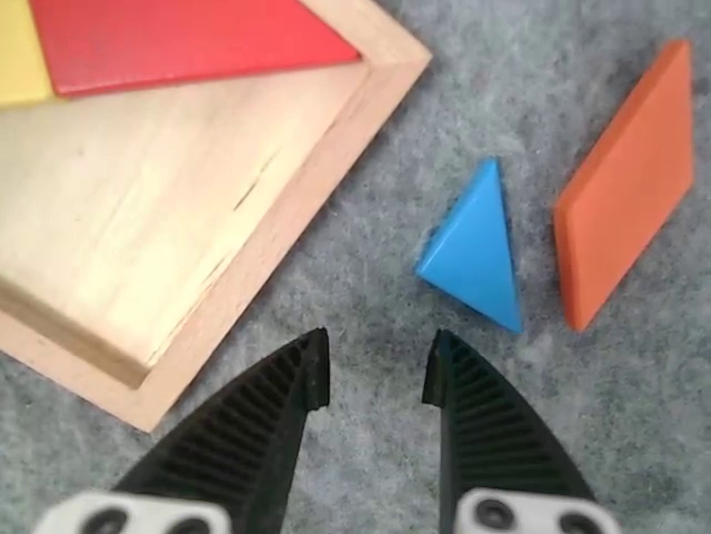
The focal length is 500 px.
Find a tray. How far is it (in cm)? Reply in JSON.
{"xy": [168, 200], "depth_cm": 12.6}
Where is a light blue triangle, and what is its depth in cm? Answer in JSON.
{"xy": [478, 250], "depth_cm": 12.8}
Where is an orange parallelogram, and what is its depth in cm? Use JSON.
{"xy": [622, 184], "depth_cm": 12.5}
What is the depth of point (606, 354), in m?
0.148
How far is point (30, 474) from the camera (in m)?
0.144
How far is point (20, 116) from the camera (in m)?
0.118
